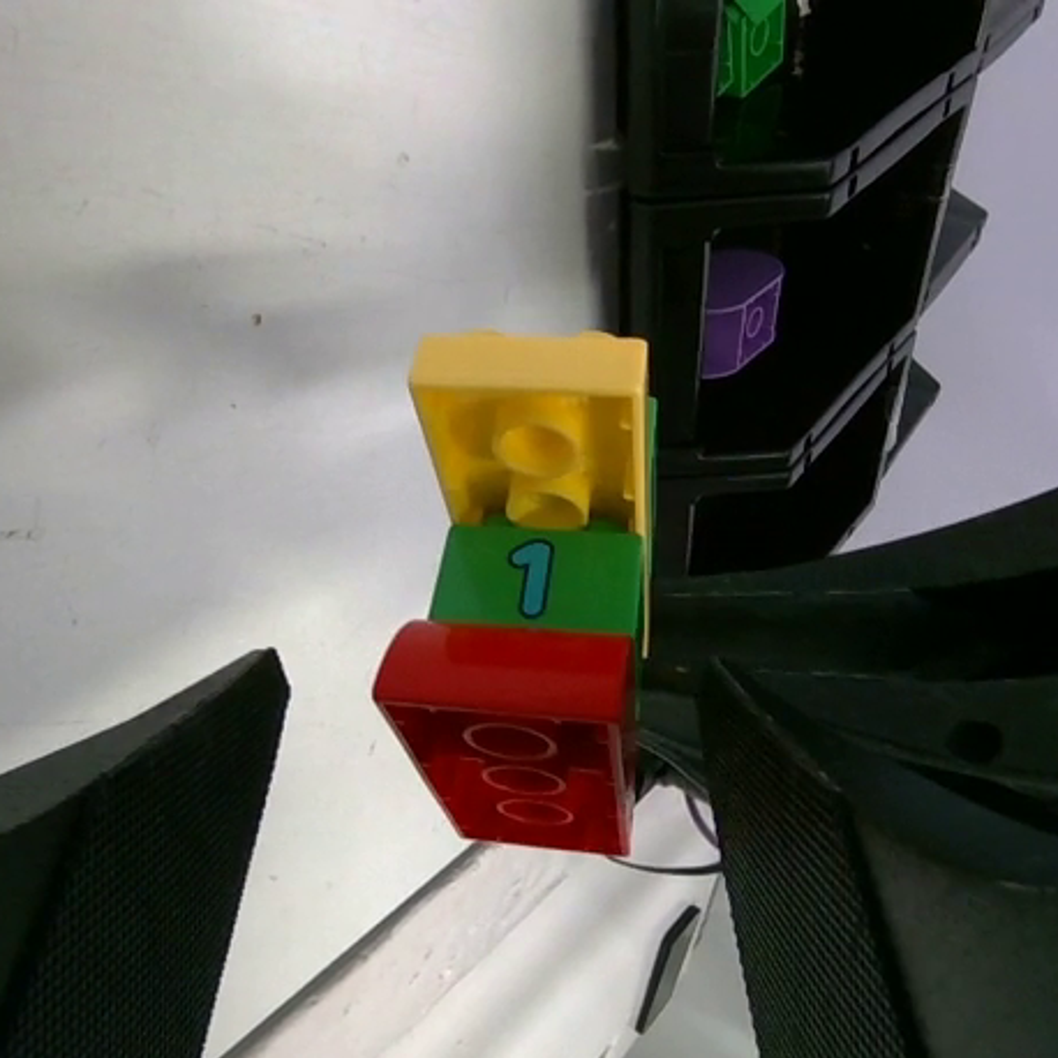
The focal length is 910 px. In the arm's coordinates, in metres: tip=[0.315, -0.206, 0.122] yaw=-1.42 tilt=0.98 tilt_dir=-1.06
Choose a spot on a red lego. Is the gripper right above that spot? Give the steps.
Red lego: pixel (516, 717)
Spot straight below the gripper: (88, 471)
Offset right in the image ≈ -0.014 m (measured parallel to the ground, though from here the point appears right of the landing spot)
Offset up in the image ≈ 0.009 m (measured parallel to the ground, though from here the point appears below the landing spot)
Image right, in the arm's axes = (cos(yaw), sin(yaw)) = (cos(-1.42), sin(-1.42)) = (0.150, -0.989)
Image up, in the arm's axes = (-sin(yaw), cos(yaw)) = (0.989, 0.150)
Move = offset right * image right + offset up * image up = -0.014 * (0.150, -0.989) + 0.009 * (0.989, 0.150) = (0.007, 0.015) m
Target = tip + move = (0.315, -0.206) + (0.007, 0.015) = (0.322, -0.191) m
Distance to move = sqrt(0.007^2 + 0.015^2) = 0.017 m
Lined up (within 0.02 m)? 0.017 < 0.02, so yes
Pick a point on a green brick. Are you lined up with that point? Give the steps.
Green brick: pixel (507, 576)
Spot straight below the gripper: (88, 471)
Offset right in the image ≈ 0.002 m
Offset up in the image ≈ 0.019 m (measured parallel to the ground, though from here the point appears below the landing spot)
Image right, in the arm's axes = (cos(yaw), sin(yaw)) = (cos(-1.42), sin(-1.42)) = (0.150, -0.989)
Image up, in the arm's axes = (-sin(yaw), cos(yaw)) = (0.989, 0.150)
Move = offset right * image right + offset up * image up = 0.002 * (0.150, -0.989) + 0.019 * (0.989, 0.150) = (0.019, 0.001) m
Target = tip + move = (0.315, -0.206) + (0.019, 0.001) = (0.334, -0.205) m
Distance to move = sqrt(0.019^2 + 0.001^2) = 0.019 m
Lined up (within 0.02 m)? 0.019 < 0.02, so yes
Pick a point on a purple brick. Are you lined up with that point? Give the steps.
Purple brick: pixel (742, 301)
Spot straight below the gripper: (88, 471)
Offset right in the image ≈ 0.256 m
Offset up in the image ≈ -0.017 m (measured parallel to the ground, though from here the point appears above the landing spot)
Image right, in the arm's axes = (cos(yaw), sin(yaw)) = (cos(-1.42), sin(-1.42)) = (0.150, -0.989)
Image up, in the arm's axes = (-sin(yaw), cos(yaw)) = (0.989, 0.150)
Move = offset right * image right + offset up * image up = 0.256 * (0.150, -0.989) + (-0.017) * (0.989, 0.150) = (0.022, -0.256) m
Target = tip + move = (0.315, -0.206) + (0.022, -0.256) = (0.337, -0.462) m
Distance to move = sqrt(0.022^2 + (-0.256)^2) = 0.257 m
Lined up (within 0.02 m)? 0.257 >= 0.02, so no
